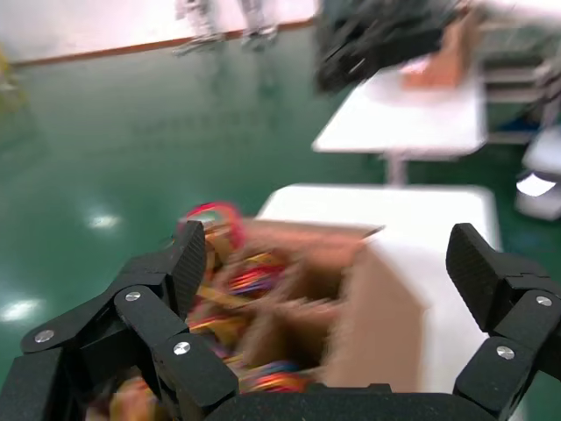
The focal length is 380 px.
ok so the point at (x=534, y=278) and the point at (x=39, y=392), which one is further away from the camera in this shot point at (x=534, y=278)
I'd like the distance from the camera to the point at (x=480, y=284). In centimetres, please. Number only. 12.4
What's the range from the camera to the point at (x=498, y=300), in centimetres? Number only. 11.6
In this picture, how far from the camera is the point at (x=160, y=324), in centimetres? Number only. 9.6
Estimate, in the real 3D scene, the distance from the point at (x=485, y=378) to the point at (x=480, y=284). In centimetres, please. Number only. 5.8
